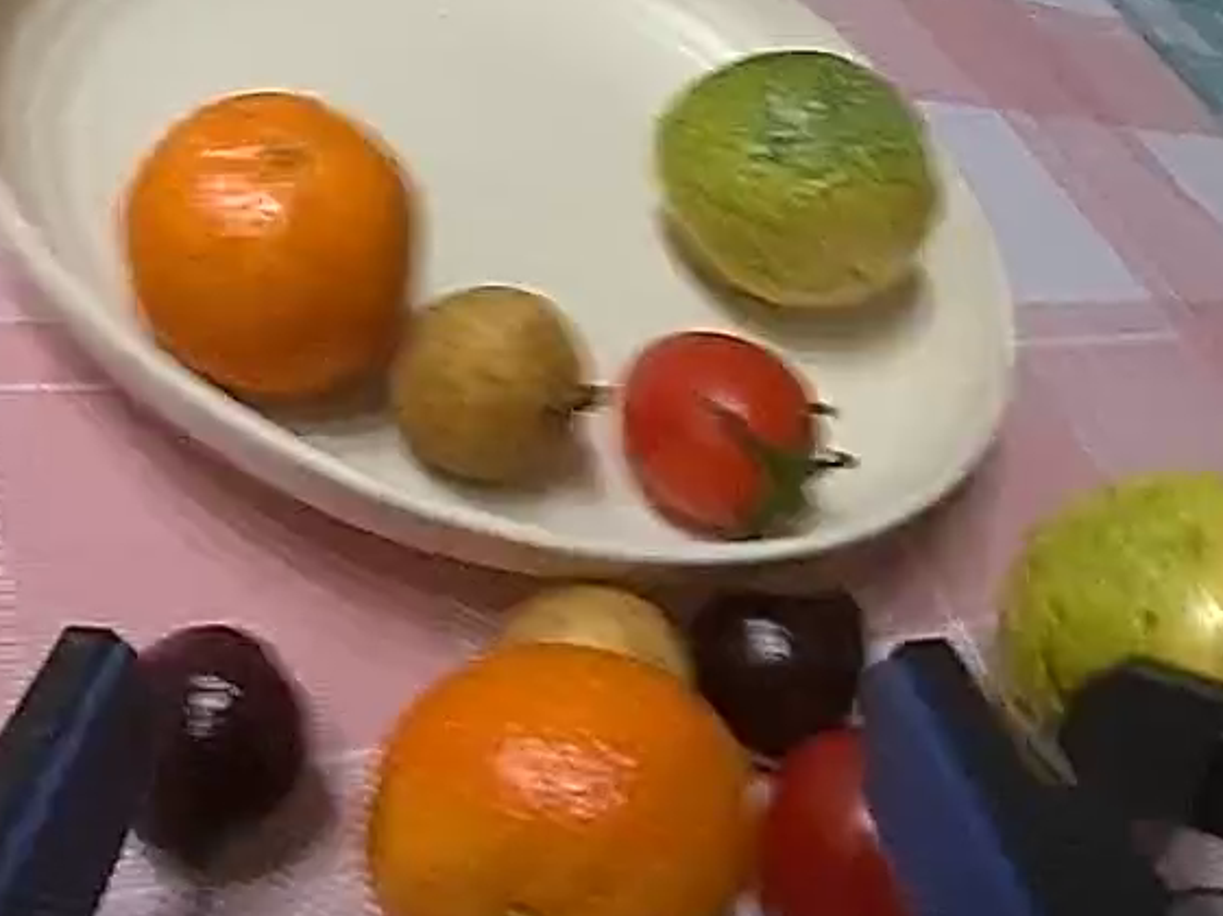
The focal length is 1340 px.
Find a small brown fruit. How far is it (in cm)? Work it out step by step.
Location: (487, 382)
Opposite edges: (395, 358), (578, 420)
Size in the image = √((578 − 395)² + (420 − 358)²) = 193 px
True size ≈ 3.2 cm
Depth = focal length × true size / size in the image = 1340 × 3.2 / 193 = 22.2 cm
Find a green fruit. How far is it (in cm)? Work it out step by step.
Location: (792, 175)
Opposite edges: (657, 186), (942, 186)
Size in the image = 942 − 657 = 285 px
True size ≈ 5.8 cm
Depth = focal length × true size / size in the image = 1340 × 5.8 / 285 = 27.3 cm
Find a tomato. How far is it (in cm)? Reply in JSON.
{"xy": [836, 880], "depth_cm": 17.5}
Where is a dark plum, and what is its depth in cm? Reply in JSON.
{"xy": [219, 738], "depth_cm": 15.9}
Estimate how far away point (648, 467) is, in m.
0.23
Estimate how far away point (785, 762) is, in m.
0.19
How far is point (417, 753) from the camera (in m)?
0.16
